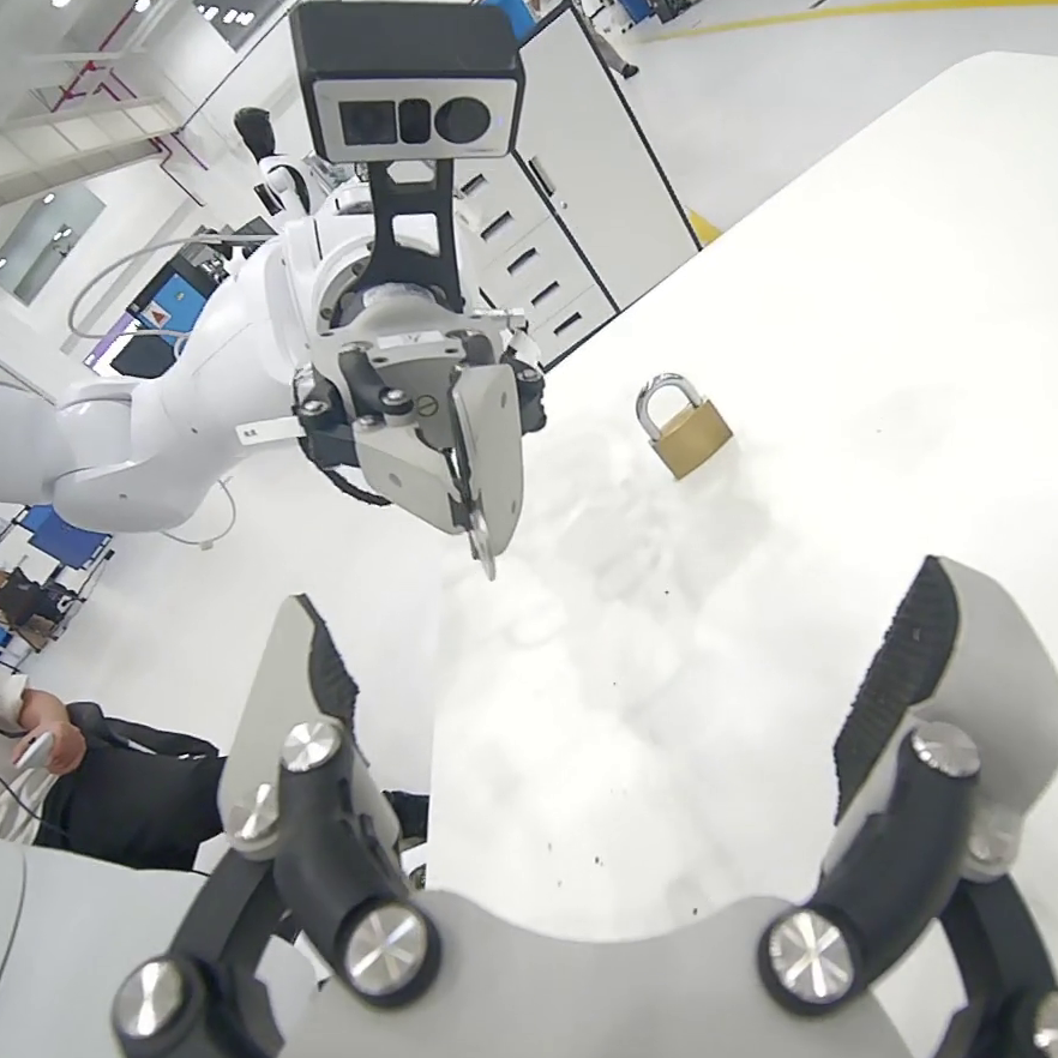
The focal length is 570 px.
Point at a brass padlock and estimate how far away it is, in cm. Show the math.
Pixel: (697, 431)
Edges: (650, 441), (706, 400)
Apparent size = √((706 - 650)² + (441 - 400)²) = 69 px
True size ≈ 4.1 cm
Distance from the camera = focal length · true size / apparent size = 570 · 4.1 / 69 = 33.9 cm
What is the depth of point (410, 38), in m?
0.158
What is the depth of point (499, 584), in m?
0.425
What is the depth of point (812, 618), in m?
0.250
